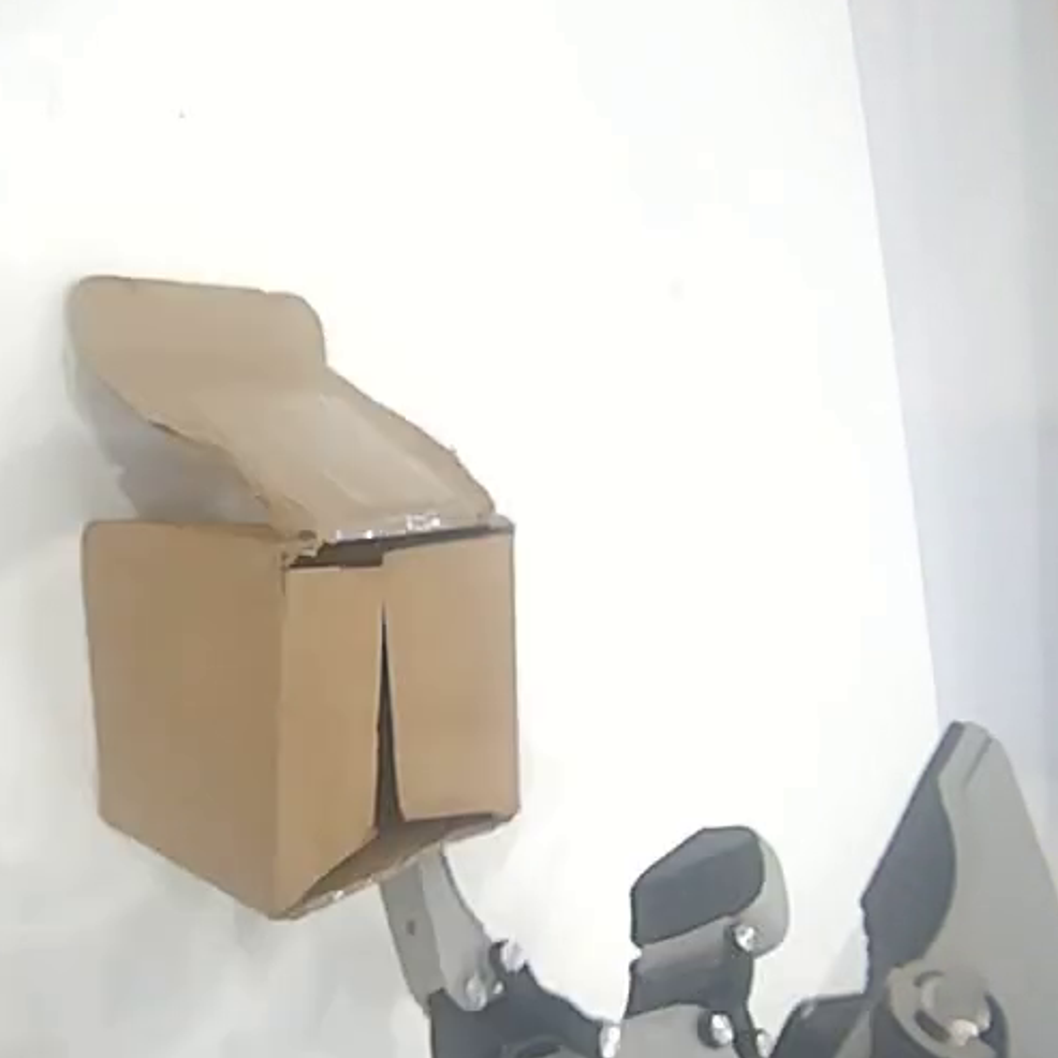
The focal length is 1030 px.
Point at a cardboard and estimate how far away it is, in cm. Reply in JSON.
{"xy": [301, 687], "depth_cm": 22.2}
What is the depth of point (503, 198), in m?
0.34
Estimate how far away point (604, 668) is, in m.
0.43
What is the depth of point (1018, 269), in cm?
240.6
